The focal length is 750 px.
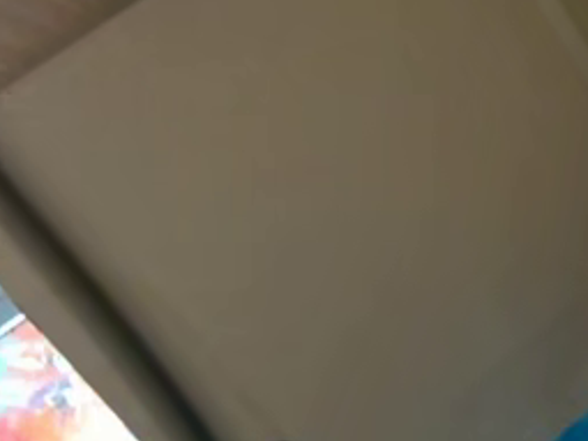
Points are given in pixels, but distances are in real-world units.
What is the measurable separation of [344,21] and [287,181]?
210 millimetres

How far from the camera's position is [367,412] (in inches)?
39.68

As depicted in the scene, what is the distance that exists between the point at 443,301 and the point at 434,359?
8.1 cm

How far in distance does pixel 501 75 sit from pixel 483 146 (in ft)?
0.314

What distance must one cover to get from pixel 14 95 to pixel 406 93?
0.460 meters

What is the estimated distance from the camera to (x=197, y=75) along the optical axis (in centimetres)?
94.4

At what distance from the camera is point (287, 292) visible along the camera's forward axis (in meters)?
0.984

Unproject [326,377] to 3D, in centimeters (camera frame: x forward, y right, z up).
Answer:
(100.1, 4.6, -20.7)

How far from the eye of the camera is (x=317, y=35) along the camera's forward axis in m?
0.935

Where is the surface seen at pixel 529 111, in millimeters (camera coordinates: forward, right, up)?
(945, 307, 143)

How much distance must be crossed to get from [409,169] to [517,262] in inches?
7.68

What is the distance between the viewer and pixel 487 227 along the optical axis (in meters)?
0.969

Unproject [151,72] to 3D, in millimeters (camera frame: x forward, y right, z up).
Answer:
(944, -164, 176)

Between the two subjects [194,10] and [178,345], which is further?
[178,345]

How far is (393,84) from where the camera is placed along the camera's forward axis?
0.942 meters

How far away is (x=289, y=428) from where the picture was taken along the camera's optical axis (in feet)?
3.318

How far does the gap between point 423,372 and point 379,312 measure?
0.344 ft

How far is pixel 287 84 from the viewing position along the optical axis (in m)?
0.944

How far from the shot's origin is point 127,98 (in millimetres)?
949
